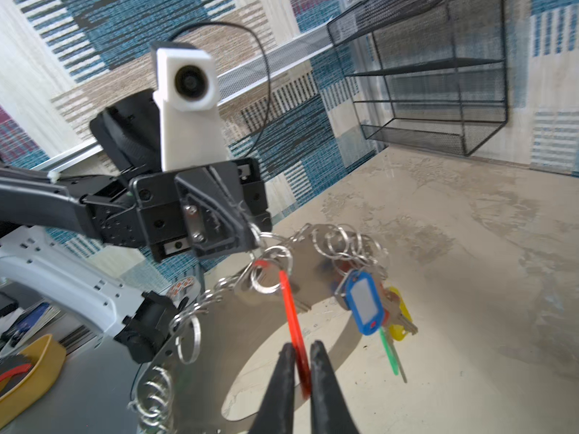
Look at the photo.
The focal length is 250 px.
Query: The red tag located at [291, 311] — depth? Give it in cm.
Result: 10.9 cm.
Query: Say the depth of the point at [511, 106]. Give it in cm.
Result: 46.4 cm.
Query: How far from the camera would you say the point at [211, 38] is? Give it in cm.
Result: 61.0 cm.
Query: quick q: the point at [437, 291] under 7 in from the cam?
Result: No.
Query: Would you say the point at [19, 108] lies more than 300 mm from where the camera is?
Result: Yes.
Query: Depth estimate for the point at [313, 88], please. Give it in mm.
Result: 734 mm.
